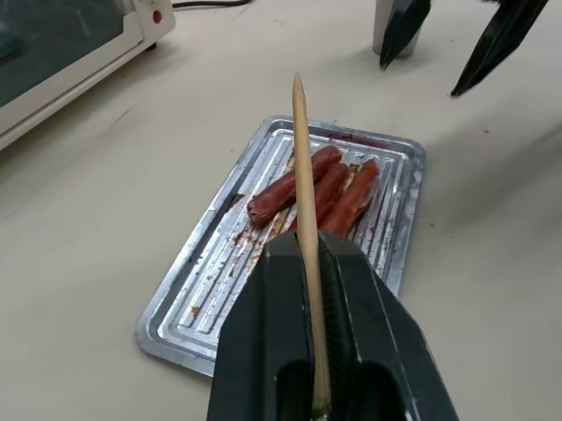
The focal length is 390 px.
Q: How much distance lies between pixel (2, 139) and the thin pale wooden skewer seen at (303, 208), point to point (millimeters)? A rough figure will do.
A: I'd say 307 millimetres.
Q: Which one is closer up, pixel (308, 213) or pixel (445, 237)?
A: Pixel (308, 213) is closer to the camera.
Q: For this image, determine the depth of pixel (2, 139). Answer in millimeters. A rough figure will do.
A: I'd estimate 298 millimetres.
Q: How far off is the thin pale wooden skewer seen at (303, 208) from whoever took this picture (millimeters)? A rough figure will do.
A: Around 95 millimetres.
